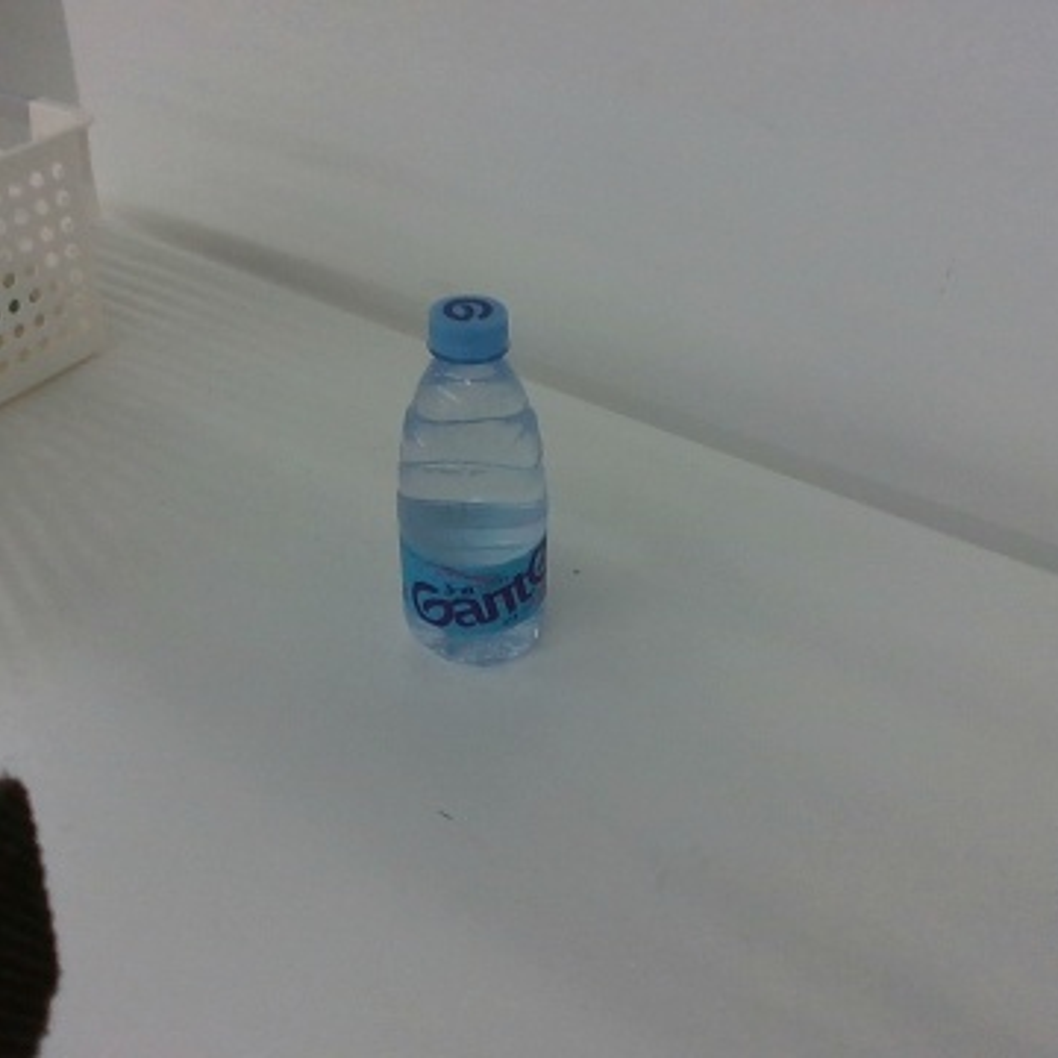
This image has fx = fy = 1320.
[request] I need the width of the bottle. A rough figure will do.
[reply] 6 centimeters
[request] What is the depth value of the bottle? A rough figure will do.
[reply] 55 centimeters
